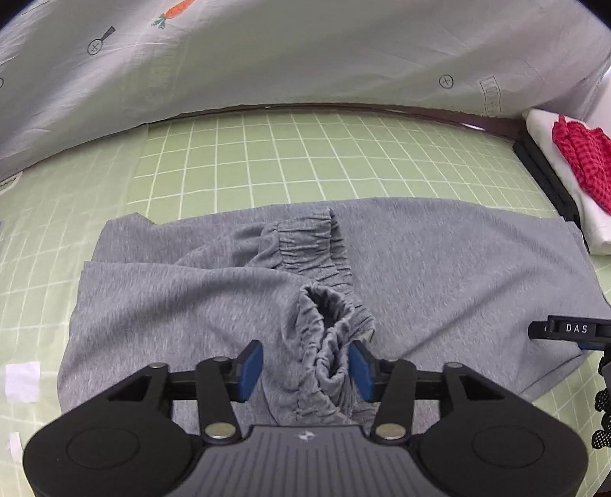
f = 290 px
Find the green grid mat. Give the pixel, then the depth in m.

(x=290, y=160), 0.346 m

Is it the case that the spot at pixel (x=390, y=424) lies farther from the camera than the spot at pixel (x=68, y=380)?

nope

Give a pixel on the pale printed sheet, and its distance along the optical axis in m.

(x=305, y=55), 0.348 m

